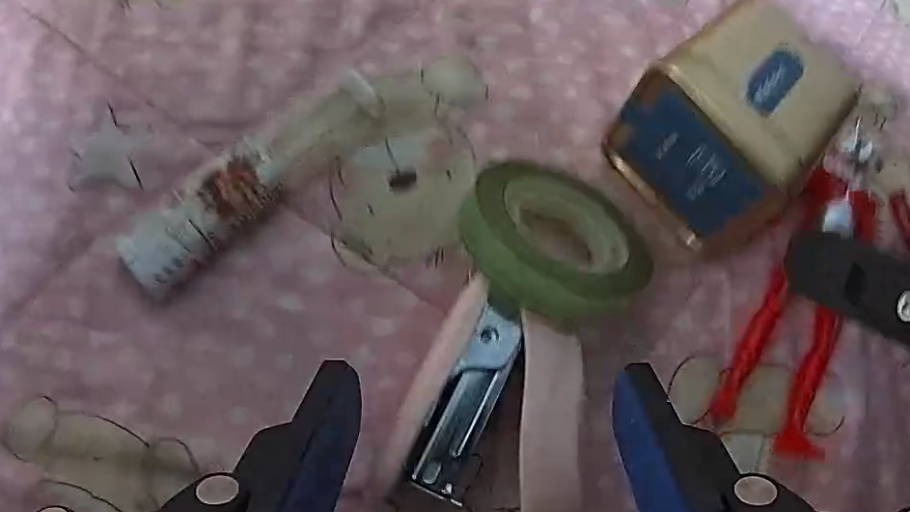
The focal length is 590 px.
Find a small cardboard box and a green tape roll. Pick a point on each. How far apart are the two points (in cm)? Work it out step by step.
Small cardboard box: at (729, 122), depth ~ 12.7 cm
Green tape roll: at (552, 248), depth ~ 13.7 cm
Gap across the image ~ 5.0 cm
Depth gap = 13.7 - 12.7 = 1.0 cm
Straight-line distance = sqrt(gap across the image**2 + depth gap**2) = sqrt(5.0**2 + 1.0**2) = 5.1 cm
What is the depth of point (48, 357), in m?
0.122
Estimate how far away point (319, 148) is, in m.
0.155
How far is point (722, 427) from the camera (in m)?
0.146
